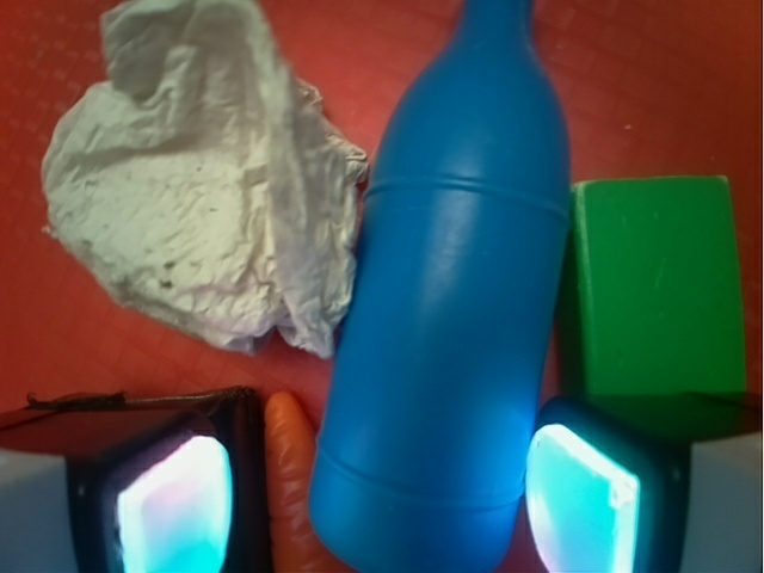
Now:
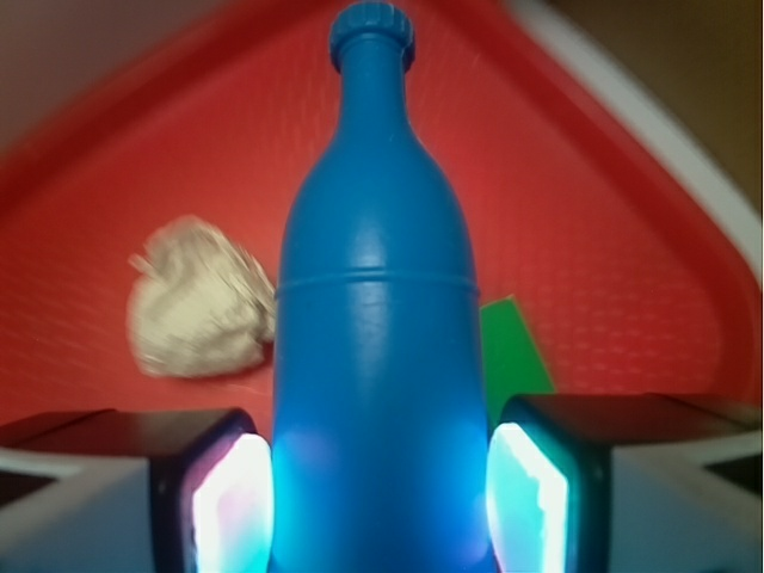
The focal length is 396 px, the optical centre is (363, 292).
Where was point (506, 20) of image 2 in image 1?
out of view
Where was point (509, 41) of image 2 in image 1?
out of view
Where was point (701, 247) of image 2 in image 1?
out of view
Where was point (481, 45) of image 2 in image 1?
out of view
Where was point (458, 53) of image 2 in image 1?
out of view
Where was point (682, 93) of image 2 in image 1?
out of view
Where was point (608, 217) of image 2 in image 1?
out of view
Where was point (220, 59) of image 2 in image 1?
out of view
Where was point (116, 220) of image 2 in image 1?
out of view
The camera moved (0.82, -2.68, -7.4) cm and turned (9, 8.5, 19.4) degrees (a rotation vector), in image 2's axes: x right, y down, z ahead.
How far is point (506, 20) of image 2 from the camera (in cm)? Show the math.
Match in image 1: out of view, so can't triangulate
Depth ≈ 18.8 cm
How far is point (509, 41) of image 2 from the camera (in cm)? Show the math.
Match in image 1: out of view, so can't triangulate
Depth ≈ 18.7 cm
